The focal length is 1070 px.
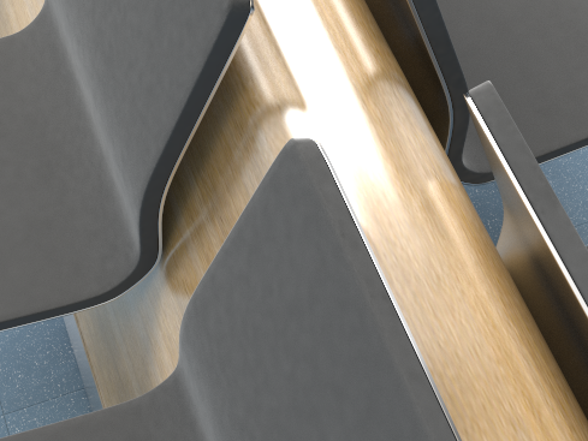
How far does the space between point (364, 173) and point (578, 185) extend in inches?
41.7

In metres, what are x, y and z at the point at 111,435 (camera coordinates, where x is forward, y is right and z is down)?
(1.37, -0.24, 0.28)

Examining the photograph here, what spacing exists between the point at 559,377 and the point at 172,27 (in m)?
0.56

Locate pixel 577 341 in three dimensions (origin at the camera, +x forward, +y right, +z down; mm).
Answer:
(1219, 325, 139)

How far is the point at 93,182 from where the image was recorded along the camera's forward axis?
154 centimetres

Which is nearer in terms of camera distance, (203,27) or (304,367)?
(304,367)

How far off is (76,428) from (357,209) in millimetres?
526

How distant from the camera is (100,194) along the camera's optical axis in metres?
1.52

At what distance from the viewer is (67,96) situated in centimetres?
160

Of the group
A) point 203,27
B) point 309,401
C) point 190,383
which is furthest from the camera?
point 190,383

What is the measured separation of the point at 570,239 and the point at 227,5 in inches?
16.2

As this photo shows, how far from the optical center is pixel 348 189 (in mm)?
1104

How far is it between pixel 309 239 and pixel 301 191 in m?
0.05

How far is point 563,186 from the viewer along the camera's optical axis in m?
2.05

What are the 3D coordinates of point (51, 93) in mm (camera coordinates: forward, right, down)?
(1629, -369, -193)

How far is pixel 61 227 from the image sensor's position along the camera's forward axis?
1.53m

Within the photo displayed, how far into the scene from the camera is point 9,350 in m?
1.84

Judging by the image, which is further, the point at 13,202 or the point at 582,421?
the point at 13,202

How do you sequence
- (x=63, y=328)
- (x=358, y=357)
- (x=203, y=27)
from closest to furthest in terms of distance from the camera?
(x=358, y=357) < (x=203, y=27) < (x=63, y=328)

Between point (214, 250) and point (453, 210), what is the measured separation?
336mm

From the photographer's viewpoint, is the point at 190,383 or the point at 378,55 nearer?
the point at 378,55

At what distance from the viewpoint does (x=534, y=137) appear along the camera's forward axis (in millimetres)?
1632

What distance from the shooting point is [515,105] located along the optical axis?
5.45 ft
